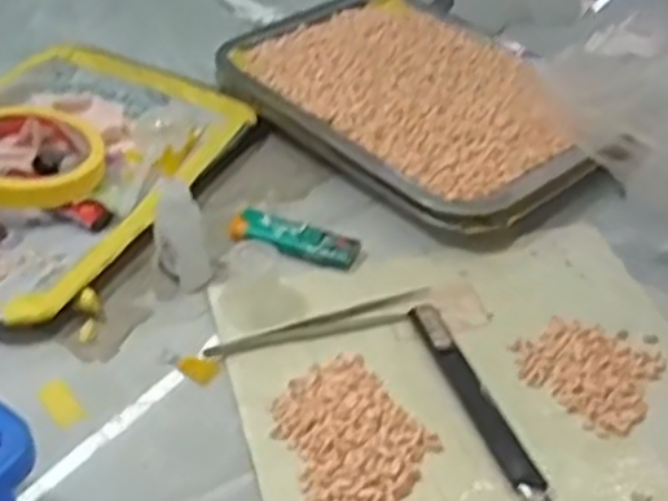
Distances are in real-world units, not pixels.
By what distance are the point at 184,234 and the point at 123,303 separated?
0.052 m

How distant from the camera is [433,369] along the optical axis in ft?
1.493

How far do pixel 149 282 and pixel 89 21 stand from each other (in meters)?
0.327

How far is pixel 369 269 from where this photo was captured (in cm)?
51.8

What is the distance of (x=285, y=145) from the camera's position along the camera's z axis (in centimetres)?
60.4

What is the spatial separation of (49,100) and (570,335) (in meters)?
0.388

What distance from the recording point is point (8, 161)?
570 millimetres

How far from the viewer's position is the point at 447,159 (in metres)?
0.558

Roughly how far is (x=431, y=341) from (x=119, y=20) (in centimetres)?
42.8

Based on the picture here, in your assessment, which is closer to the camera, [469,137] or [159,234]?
[159,234]

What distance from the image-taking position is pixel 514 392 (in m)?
0.451

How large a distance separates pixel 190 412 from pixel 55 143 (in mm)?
239

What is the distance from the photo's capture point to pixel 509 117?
598 millimetres

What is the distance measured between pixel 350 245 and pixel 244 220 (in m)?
0.068

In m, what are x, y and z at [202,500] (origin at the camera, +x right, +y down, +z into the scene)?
(-0.061, 0.115, 0.400)

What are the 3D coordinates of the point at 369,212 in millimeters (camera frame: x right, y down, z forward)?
(22, -23, 551)

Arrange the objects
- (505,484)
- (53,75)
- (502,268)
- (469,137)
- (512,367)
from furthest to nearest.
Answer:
(53,75)
(469,137)
(502,268)
(512,367)
(505,484)

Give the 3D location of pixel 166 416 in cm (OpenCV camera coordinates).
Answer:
(-8.4, 8.3, 43.5)

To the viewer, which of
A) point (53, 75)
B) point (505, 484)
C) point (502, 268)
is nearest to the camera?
point (505, 484)

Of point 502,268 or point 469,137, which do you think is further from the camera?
point 469,137

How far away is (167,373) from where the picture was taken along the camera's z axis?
0.452m

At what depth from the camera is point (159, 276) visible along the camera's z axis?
0.507 m

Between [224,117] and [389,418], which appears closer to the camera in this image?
[389,418]
